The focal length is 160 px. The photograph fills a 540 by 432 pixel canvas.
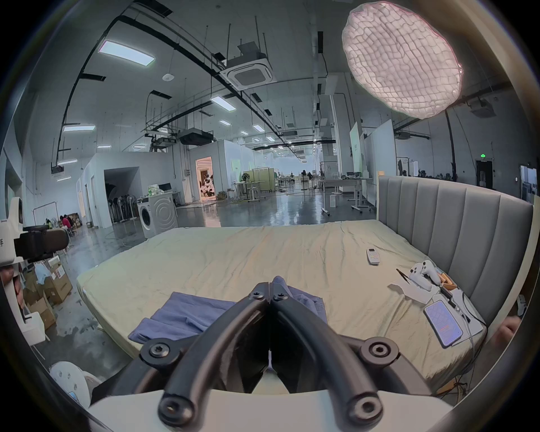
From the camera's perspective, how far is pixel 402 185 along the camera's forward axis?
2.286ft

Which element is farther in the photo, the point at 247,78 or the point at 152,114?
the point at 152,114

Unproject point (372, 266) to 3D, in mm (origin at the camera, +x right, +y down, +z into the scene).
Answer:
(430, 211, 565)

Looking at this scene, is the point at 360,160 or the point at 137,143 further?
the point at 137,143

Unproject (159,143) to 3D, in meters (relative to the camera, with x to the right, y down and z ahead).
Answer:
(-5.464, -3.590, 6.064)

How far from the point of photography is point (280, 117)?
780.0cm

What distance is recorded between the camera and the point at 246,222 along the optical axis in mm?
3472

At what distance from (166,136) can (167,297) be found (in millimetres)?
8745

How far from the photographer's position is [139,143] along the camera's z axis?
19.219ft

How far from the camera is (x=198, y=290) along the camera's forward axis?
532 millimetres

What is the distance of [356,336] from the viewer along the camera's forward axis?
0.945 feet

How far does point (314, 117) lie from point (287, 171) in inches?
133.61

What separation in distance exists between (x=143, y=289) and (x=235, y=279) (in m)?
0.437

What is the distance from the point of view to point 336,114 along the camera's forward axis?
16.764ft

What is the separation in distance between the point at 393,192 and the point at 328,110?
7484 mm

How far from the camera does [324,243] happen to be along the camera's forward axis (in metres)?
0.859

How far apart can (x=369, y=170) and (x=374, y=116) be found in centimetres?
523.4

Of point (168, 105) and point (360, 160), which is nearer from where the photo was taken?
point (360, 160)

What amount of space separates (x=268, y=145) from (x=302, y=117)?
100.07 inches

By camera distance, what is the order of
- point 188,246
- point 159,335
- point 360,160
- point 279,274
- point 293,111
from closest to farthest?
1. point 159,335
2. point 279,274
3. point 188,246
4. point 360,160
5. point 293,111

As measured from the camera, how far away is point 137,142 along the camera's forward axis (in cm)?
578.9

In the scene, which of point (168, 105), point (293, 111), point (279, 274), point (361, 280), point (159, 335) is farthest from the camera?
point (293, 111)

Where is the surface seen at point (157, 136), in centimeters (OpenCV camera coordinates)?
(-550.9, -391.5, 591.5)
